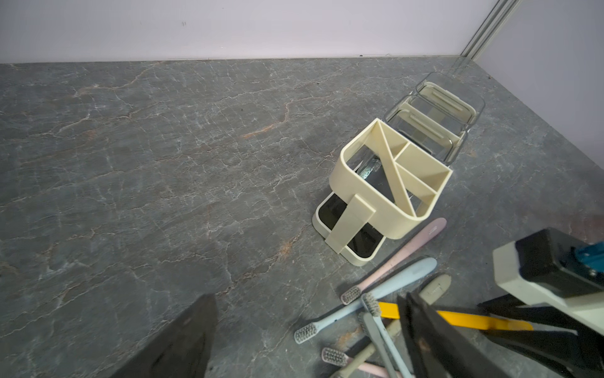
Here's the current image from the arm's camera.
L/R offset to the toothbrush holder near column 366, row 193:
Right by 49 mm
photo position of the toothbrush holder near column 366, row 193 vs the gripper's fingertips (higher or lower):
Higher
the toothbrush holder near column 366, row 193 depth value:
168 mm
